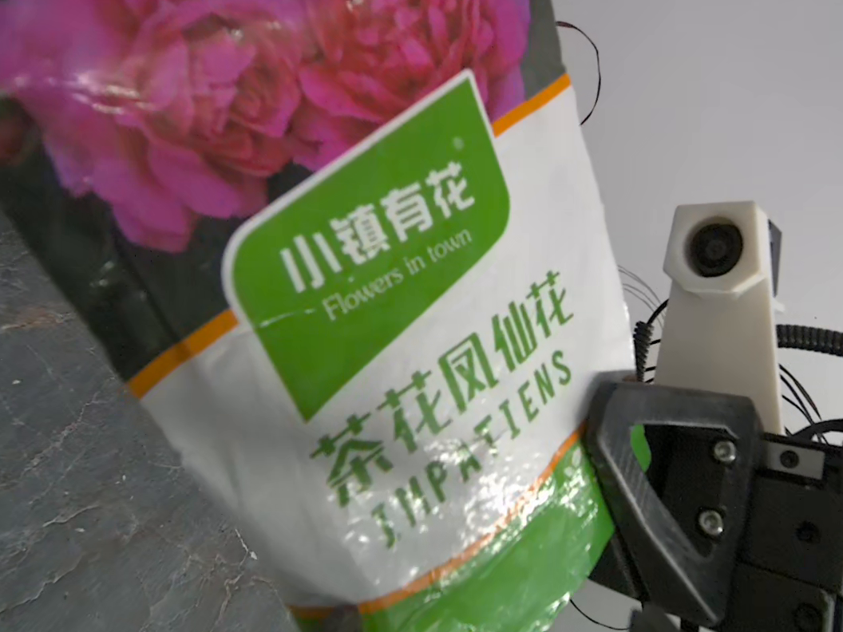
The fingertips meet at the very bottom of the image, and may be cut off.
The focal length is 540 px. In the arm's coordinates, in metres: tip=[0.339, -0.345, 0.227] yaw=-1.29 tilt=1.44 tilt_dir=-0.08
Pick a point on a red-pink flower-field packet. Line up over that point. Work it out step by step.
Red-pink flower-field packet: pixel (266, 134)
Going straight down, the gripper lands at: (424, 622)
Offset right in the image ≈ -0.070 m
Offset up in the image ≈ 0.044 m
Image right, in the arm's axes = (cos(yaw), sin(yaw)) = (cos(-1.29), sin(-1.29)) = (0.277, -0.961)
Image up, in the arm's axes = (-sin(yaw), cos(yaw)) = (0.961, 0.277)
Move = offset right × image right + offset up × image up = -0.070 × (0.277, -0.961) + 0.044 × (0.961, 0.277) = (0.023, 0.079) m
Goal = tip + move = (0.339, -0.345) + (0.023, 0.079) = (0.362, -0.266) m
Distance to move = √(0.023² + 0.079²) = 0.082 m
Lined up to begin with (within 0.02 m)? 0.082 ≥ 0.02, so no
